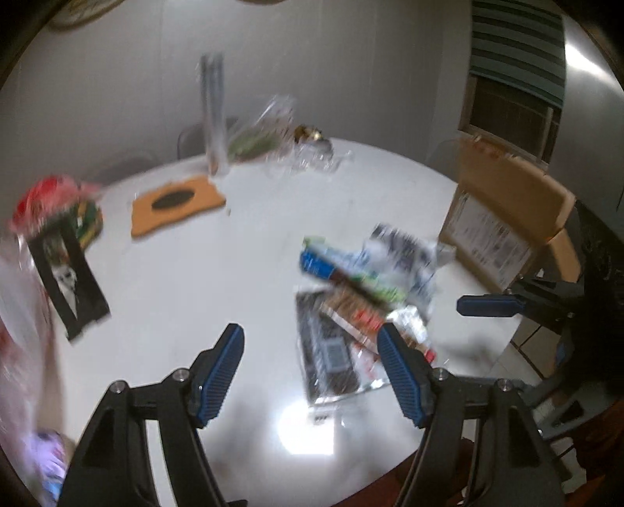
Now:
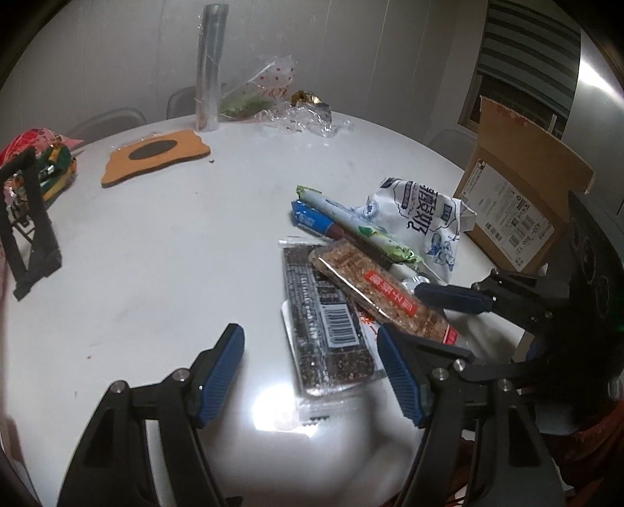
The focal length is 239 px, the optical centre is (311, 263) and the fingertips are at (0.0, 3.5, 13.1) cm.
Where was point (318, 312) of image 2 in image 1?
[321, 345]
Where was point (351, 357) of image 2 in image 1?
[343, 376]
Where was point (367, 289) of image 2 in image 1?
[358, 326]
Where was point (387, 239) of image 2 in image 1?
[374, 284]
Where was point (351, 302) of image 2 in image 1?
[347, 335]
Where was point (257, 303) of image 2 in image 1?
[276, 338]
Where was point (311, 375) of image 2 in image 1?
[315, 391]
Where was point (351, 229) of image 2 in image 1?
[347, 277]
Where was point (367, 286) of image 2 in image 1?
[358, 323]
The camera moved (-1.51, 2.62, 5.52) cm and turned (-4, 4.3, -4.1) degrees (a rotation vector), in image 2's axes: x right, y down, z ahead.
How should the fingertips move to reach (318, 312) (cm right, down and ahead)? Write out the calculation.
Same point in image 1: (321, 345)
Lens distortion: small
Without the rotation = (321, 345) rotated by (4, -4.3, 4.1) degrees = (298, 327)
Parallax in x = 298 − 318 = -20 px
Pixels from centre = 298 − 311 = -13 px
Depth = (focal length × move right − pixels from centre × move ahead) ÷ parallax = (239 × (-1.51) − (-13) × 5.52) ÷ (-20) = (-360.89 − (-71.76)) ÷ (-20) = -289.13 ÷ (-20) = 14.5 cm
Right of the camera = (x − centre x) × depth ÷ focal length = (318 − 311) × 14.5 ÷ 239 = 0.4 cm
Down from the camera = (y − centre y) × depth ÷ focal length = (312 − 263) × 14.5 ÷ 239 = 3.0 cm
From the fingertips = (right, down, depth) − fingertips = (0.4, 3.0, 14.5) − (0.0, 3.5, 13.1) = (0.4, -0.5, 1.4) cm
Would closing now pinch that exact spot? maybe
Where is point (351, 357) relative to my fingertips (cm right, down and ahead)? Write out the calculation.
Same point in image 1: (343, 376)
Lens distortion: small
Without the rotation = (343, 376) rotated by (4, -4.3, 4.1) degrees = (317, 357)
Parallax in x = 317 − 351 = -34 px
Pixels from centre = 317 − 311 = 6 px
Depth = (focal length × move right − pixels from centre × move ahead) ÷ parallax = (239 × (-1.51) − 6 × 5.52) ÷ (-34) = (-360.89 − 33.12) ÷ (-34) = -394.01 ÷ (-34) = 11.6 cm
Right of the camera ≈ 2.1 cm
Down from the camera ≈ 4.8 cm
From the fingertips = (right, down, depth) − fingertips = (2.1, 4.8, 11.6) − (0.0, 3.5, 13.1) = (2.1, 1.3, -1.5) cm
Would closing now pinch that exact spot? maybe
